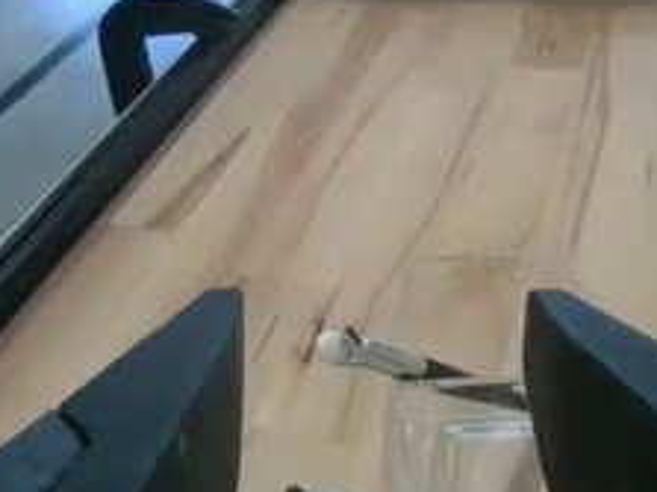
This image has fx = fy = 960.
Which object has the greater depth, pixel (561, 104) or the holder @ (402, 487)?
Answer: Pixel (561, 104) is the farther one.
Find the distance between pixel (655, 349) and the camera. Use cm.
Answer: I'd estimate 9.1 cm.
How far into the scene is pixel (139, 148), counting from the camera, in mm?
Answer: Estimated at 544 mm.
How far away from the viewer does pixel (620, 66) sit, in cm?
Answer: 55.5 cm, roughly.
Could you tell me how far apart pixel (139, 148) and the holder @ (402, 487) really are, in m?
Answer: It's about 0.277 m.
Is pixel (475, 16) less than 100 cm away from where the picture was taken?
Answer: Yes
